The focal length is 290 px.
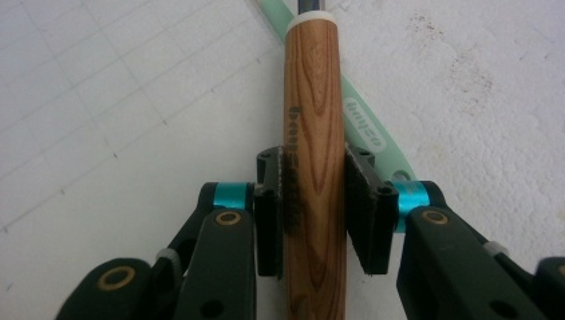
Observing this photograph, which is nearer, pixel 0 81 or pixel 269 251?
pixel 269 251

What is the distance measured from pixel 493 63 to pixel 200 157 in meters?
0.129

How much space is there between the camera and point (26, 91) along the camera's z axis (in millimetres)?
128

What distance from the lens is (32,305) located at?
0.338 feet

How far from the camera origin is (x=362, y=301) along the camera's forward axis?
99 mm

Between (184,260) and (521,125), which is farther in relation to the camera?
(521,125)

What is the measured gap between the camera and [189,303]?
0.046 m

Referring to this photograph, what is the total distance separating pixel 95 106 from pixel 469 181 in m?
0.155

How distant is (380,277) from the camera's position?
101 mm

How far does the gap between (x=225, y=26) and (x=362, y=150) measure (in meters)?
0.086

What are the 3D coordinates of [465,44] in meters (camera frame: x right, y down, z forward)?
(0.080, -0.050, 0.126)

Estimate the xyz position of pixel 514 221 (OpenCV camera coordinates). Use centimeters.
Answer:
(8.4, 2.2, 10.4)

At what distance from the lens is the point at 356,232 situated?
0.079 meters

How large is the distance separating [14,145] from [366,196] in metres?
0.142

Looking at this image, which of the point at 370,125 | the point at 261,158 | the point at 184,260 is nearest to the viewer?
the point at 184,260

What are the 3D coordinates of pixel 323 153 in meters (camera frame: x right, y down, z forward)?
(0.011, -0.002, 0.082)

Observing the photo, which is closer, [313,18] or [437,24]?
[313,18]

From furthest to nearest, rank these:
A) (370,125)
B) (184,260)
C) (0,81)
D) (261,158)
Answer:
(0,81) → (370,125) → (261,158) → (184,260)

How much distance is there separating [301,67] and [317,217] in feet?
0.149

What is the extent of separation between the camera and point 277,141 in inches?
4.60

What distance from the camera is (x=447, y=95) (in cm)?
11.9

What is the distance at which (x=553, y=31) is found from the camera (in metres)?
0.126

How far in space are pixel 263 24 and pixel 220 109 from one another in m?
0.046
